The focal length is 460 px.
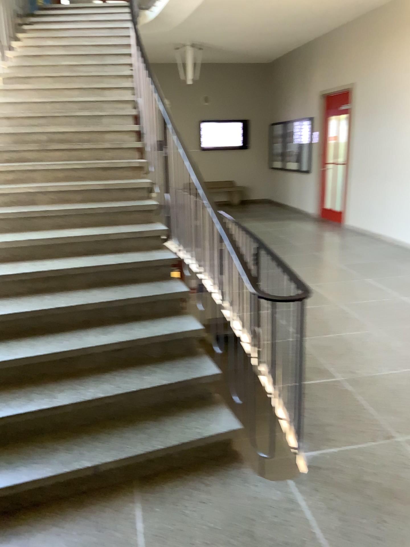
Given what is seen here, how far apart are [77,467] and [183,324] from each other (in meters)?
1.07

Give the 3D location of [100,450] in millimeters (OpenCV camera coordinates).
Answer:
(-496, 875, 2178)

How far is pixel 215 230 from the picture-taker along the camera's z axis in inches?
102

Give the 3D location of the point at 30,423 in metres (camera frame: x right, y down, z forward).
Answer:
(-0.87, 0.78, 2.29)

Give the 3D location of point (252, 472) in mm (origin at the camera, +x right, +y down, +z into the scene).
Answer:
(230, 985, 2195)

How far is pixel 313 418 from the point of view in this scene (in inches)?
103

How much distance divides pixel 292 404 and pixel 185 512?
72 centimetres

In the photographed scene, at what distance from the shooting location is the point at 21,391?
2.44 meters

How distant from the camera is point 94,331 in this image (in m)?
2.81

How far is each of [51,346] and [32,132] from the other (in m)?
2.75

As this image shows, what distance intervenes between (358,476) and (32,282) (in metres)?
2.24

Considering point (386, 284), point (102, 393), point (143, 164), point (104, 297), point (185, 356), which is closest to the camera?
point (102, 393)

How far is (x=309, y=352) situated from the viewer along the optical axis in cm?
340

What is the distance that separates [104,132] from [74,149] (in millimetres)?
360

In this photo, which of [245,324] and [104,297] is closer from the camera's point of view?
[245,324]

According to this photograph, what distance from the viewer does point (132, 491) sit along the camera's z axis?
2.11 m

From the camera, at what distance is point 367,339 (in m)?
3.60

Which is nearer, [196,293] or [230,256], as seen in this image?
[230,256]

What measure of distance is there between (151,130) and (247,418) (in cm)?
255

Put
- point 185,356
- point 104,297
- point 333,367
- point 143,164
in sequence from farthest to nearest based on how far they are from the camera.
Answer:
point 143,164
point 333,367
point 104,297
point 185,356

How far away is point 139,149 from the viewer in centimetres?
422

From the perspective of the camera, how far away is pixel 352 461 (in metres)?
2.26

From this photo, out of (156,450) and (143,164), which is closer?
(156,450)
